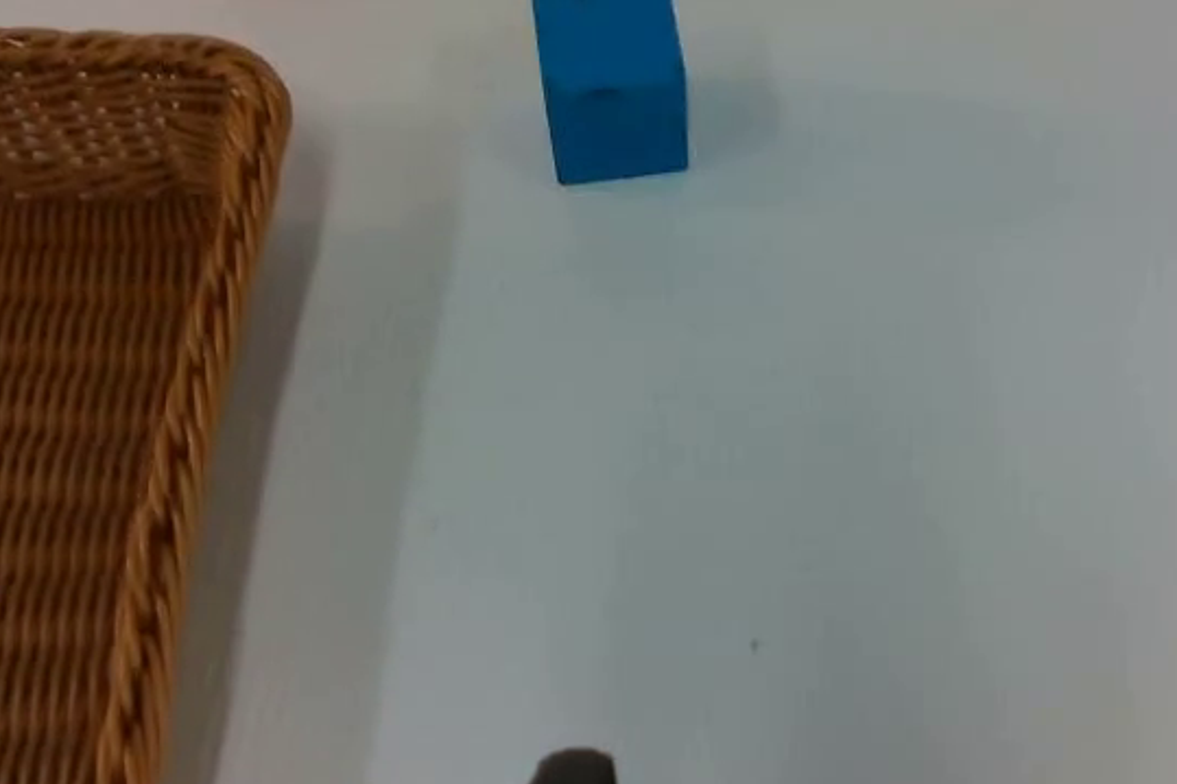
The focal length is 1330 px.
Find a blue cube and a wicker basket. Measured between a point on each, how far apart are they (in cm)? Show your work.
Blue cube: at (608, 36), depth ≈ 45.2 cm
Wicker basket: at (127, 149), depth ≈ 46.6 cm
Difference in the image plane ≈ 17.1 cm
Depth difference = 46.6 - 45.2 = 1.4 cm
Distance = sqrt(difference in the image plane^2 + depth difference^2) = sqrt(17.1^2 + 1.4^2) = 17.2 cm
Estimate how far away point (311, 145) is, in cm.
50.5
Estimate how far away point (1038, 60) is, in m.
0.514
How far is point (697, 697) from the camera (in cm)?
40.7
